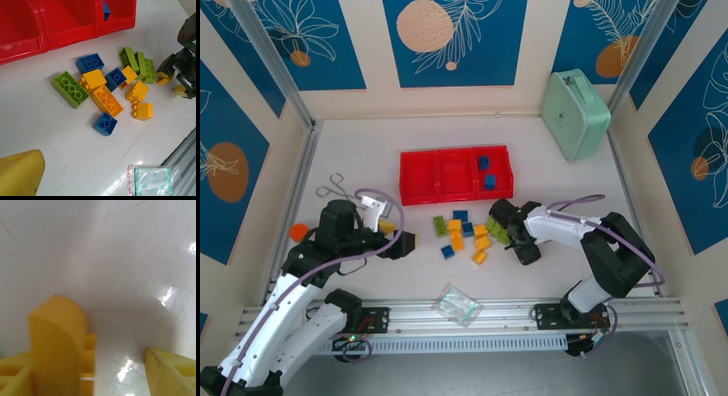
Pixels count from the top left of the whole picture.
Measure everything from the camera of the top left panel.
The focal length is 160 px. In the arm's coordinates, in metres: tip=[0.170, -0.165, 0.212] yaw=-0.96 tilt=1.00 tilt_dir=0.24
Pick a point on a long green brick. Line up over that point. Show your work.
Long green brick: pixel (71, 88)
Spot straight below the gripper: (63, 169)
Gap right in the image ≈ -0.008 m, after correcting for the viewing angle (in raw pixels, the point is right of the landing spot)
Gap up in the image ≈ 0.135 m
Image right, in the arm's axes = (cos(yaw), sin(yaw)) = (cos(-0.96), sin(-0.96)) = (0.574, -0.819)
Image up, in the arm's axes = (-sin(yaw), cos(yaw)) = (0.819, 0.574)
Move = gap right × image right + gap up × image up = -0.008 × (0.574, -0.819) + 0.135 × (0.819, 0.574) = (0.106, 0.084) m
New position = tip + move = (0.170, -0.165) + (0.106, 0.084) = (0.276, -0.081) m
Distance to move = √(0.106² + 0.084²) = 0.135 m
Lined up before the move (within 0.02 m)? 0.135 ≥ 0.02, so no
